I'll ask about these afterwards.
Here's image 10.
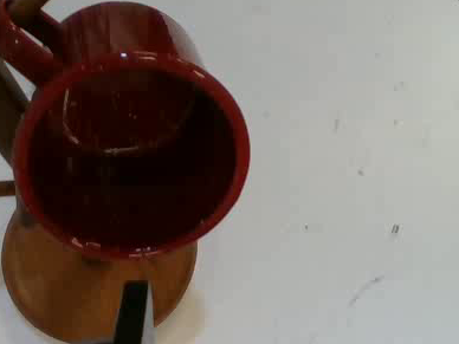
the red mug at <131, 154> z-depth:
39 cm.
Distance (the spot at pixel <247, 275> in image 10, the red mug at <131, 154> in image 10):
18 cm.
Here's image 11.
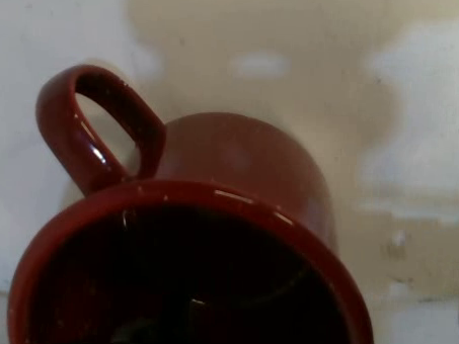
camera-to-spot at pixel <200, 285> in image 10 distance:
53 cm.
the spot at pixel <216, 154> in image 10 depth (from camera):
34 cm.
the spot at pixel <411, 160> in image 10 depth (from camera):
56 cm.
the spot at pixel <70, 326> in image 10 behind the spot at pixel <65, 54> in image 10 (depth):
21 cm.
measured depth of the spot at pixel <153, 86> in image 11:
23 cm.
